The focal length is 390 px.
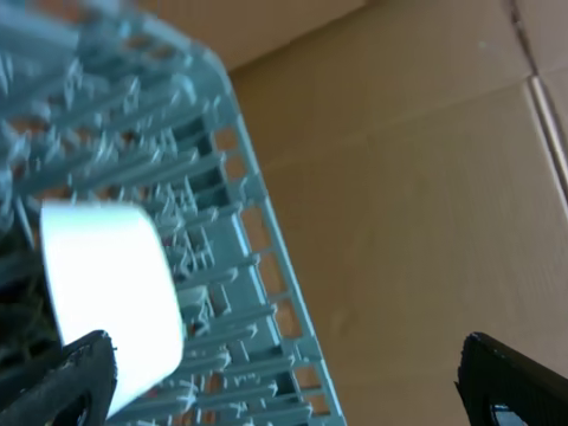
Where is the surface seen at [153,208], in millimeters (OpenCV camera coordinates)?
(-129, -4, 380)

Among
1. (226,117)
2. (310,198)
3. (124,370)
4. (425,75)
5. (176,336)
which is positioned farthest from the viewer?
(310,198)

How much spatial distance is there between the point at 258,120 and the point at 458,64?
32.4 cm

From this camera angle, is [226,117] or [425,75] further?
[425,75]

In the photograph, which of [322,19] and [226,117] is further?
[322,19]

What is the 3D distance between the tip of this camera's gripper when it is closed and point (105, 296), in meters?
0.120

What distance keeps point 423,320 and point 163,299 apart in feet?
1.556

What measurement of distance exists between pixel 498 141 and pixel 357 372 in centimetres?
40.7

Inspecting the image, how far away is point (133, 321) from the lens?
0.621ft

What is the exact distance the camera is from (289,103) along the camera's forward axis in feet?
2.122

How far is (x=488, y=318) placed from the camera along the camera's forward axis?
542mm

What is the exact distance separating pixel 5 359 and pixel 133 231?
0.108m

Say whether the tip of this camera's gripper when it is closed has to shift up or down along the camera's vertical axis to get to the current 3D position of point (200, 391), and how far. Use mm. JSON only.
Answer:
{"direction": "down", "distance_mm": 132}

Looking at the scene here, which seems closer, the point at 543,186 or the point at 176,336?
the point at 176,336

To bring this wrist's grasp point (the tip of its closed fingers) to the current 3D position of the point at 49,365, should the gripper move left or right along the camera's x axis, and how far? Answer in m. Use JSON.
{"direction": "left", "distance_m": 0.045}

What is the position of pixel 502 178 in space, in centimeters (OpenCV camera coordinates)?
(30.6, -4.9, 53.2)

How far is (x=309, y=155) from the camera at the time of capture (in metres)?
0.637

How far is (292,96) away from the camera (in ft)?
2.115

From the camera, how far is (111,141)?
359 millimetres

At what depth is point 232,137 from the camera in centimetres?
43.3

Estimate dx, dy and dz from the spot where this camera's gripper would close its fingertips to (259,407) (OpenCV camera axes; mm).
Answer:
(-27, 180, 327)

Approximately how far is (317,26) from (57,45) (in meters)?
0.441

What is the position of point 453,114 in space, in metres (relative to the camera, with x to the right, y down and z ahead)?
(0.247, -0.143, 0.553)

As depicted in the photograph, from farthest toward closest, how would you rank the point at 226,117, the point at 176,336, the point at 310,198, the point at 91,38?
1. the point at 310,198
2. the point at 226,117
3. the point at 91,38
4. the point at 176,336

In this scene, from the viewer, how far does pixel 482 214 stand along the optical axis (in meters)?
0.542

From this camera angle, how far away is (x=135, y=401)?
0.787ft

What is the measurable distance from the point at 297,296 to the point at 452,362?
0.300 m
